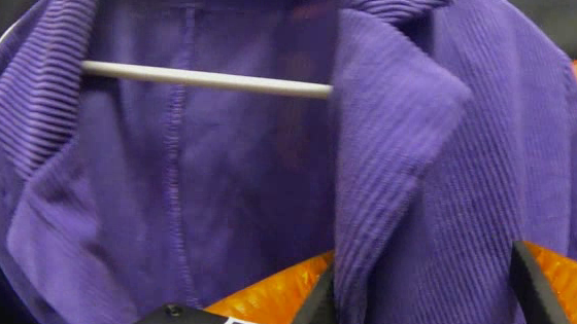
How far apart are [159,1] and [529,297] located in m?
0.252

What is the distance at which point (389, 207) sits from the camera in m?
0.103

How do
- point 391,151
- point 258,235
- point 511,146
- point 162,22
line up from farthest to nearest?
point 258,235, point 162,22, point 511,146, point 391,151

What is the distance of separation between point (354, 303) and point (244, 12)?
187 mm

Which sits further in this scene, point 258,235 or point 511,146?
point 258,235

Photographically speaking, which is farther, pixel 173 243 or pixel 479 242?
pixel 173 243

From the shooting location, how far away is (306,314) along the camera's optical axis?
0.339 ft

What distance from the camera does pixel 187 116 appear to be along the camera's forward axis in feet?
0.633

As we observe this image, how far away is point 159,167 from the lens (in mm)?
191

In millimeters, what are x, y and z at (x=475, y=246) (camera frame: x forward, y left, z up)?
(121, -75, -44)

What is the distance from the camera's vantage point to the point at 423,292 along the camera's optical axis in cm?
12.4

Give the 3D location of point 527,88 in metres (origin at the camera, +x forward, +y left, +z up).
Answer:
(0.143, -0.130, 0.044)

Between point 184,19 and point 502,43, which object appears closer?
point 502,43

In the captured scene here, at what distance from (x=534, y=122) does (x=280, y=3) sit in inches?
6.90

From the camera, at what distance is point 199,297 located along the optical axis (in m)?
0.203

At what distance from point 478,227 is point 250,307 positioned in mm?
100

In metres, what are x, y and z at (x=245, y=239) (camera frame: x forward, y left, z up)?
(0.213, 0.031, -0.056)

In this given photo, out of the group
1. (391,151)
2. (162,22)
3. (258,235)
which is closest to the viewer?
(391,151)

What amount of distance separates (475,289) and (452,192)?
0.167 feet

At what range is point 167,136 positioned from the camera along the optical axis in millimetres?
190

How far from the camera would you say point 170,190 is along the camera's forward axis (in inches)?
7.64

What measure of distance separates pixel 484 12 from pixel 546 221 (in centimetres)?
14.6

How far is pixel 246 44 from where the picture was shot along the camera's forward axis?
19.5 centimetres
